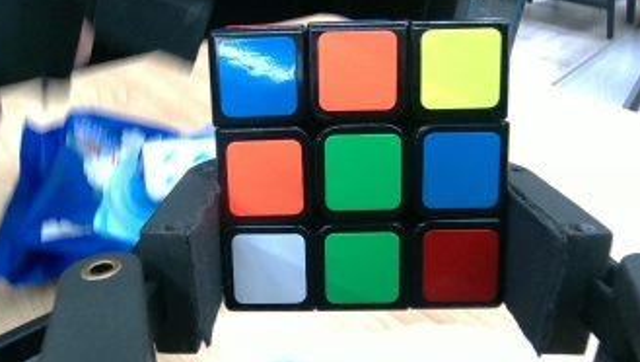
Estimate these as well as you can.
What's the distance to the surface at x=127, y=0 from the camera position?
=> 0.143 m
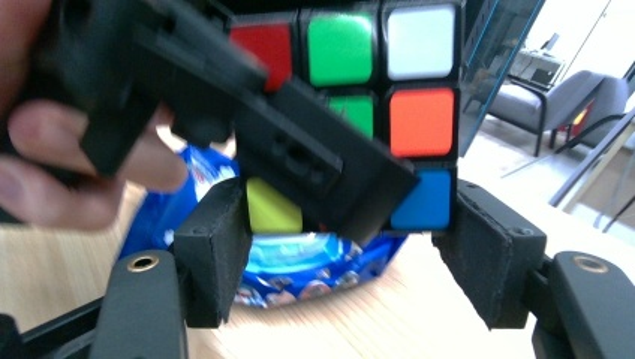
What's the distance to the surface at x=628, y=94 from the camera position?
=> 2.723 m
